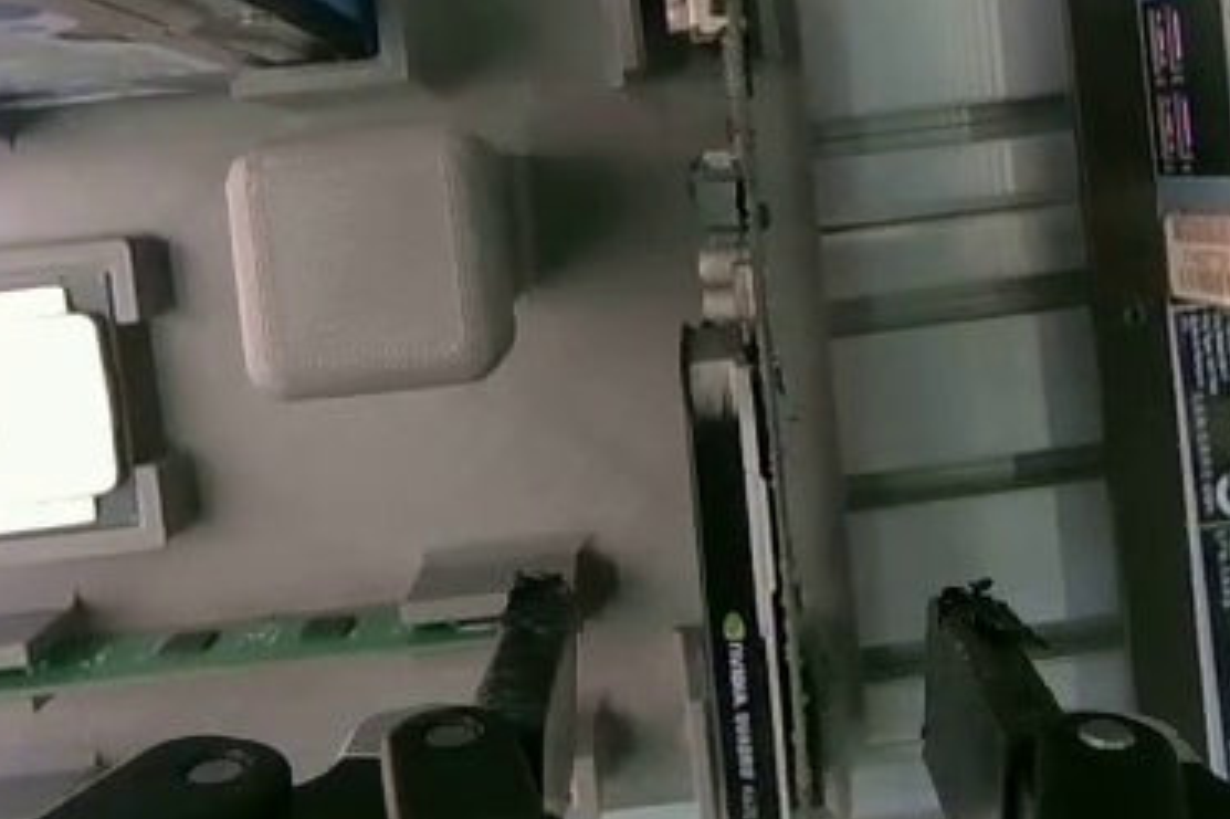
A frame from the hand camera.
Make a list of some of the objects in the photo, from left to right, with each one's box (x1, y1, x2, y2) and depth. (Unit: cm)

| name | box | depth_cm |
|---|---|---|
| gray plastic block | [225, 126, 517, 401] | 14.4 |
| gray plastic block | [401, 534, 587, 627] | 26.9 |

